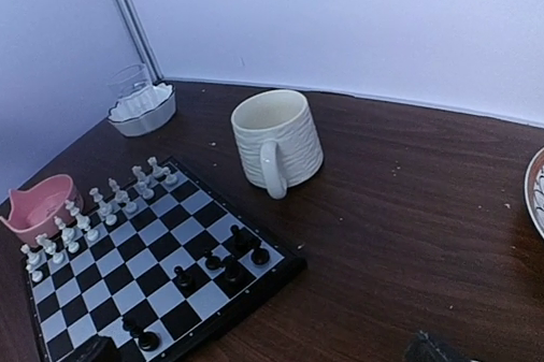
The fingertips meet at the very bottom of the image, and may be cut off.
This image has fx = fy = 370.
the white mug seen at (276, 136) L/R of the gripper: right
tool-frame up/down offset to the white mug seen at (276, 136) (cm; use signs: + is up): -4
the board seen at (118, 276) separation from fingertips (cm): 32
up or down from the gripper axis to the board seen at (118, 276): down
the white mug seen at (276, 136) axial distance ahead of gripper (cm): 30
